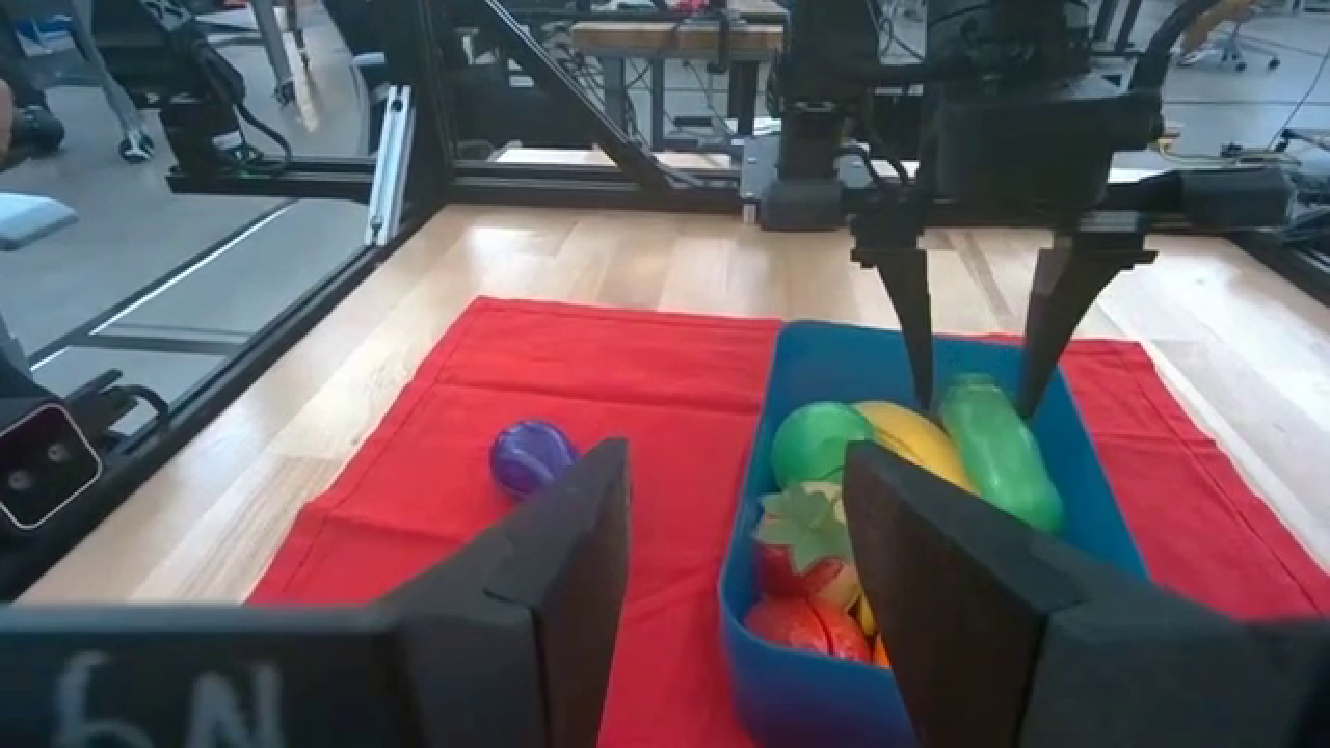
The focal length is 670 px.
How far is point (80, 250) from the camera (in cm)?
248.7
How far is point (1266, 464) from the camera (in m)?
0.340
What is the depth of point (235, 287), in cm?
222.0
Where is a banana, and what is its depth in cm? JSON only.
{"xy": [907, 433], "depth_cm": 29.9}
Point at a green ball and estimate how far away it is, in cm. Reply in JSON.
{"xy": [815, 433], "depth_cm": 29.3}
